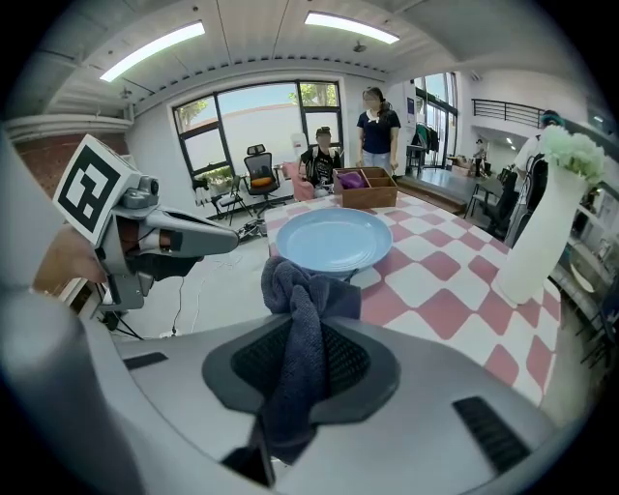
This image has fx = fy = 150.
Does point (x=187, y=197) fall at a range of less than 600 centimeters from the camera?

yes

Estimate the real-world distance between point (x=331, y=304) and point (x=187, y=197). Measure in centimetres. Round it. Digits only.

359

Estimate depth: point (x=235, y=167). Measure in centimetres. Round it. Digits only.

266

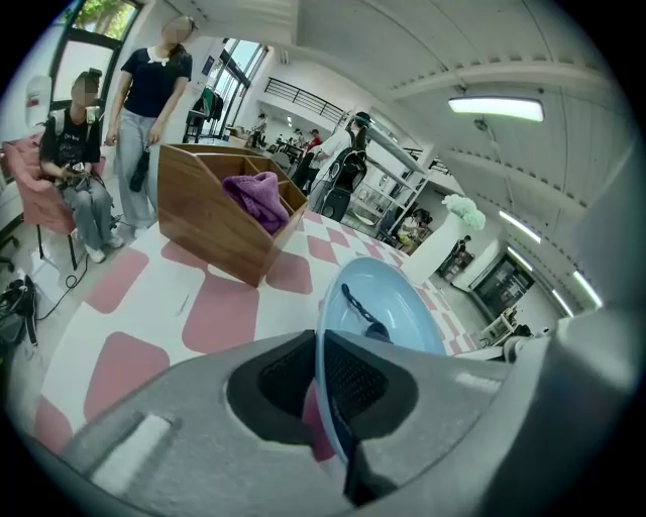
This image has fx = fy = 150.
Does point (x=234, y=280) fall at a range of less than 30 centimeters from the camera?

yes

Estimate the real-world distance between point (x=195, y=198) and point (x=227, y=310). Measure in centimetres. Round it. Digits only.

12

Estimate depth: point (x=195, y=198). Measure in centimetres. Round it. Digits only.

12

